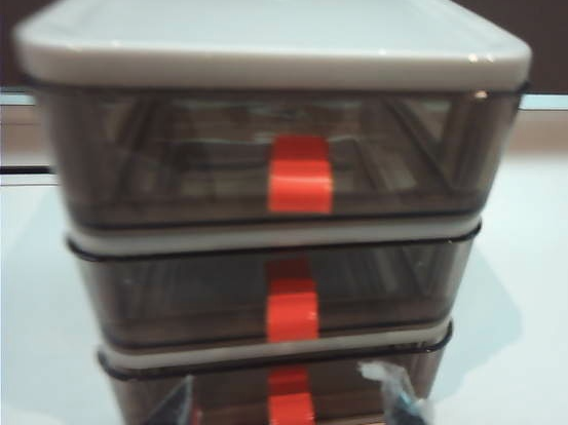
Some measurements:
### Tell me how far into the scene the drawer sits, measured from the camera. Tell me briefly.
Roughly 4.8 inches.

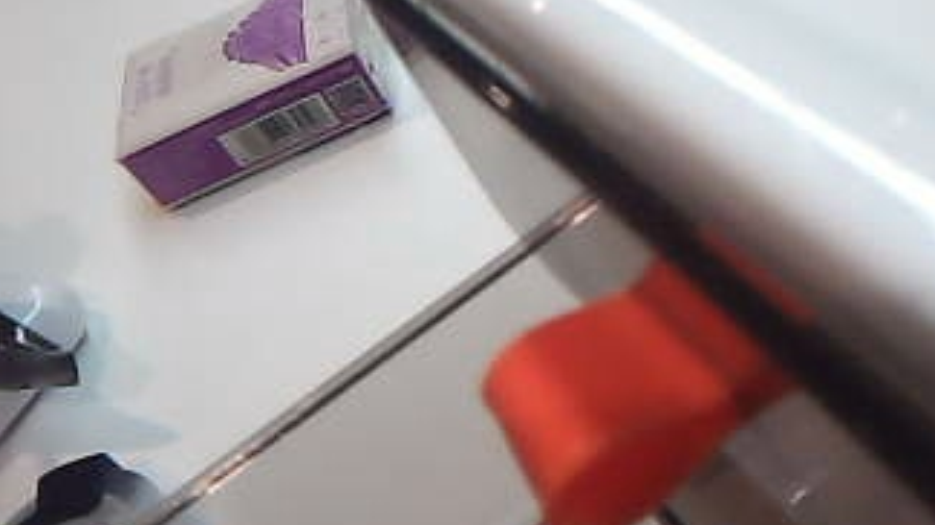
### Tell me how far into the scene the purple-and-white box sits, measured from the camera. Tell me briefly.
Roughly 14.4 inches.

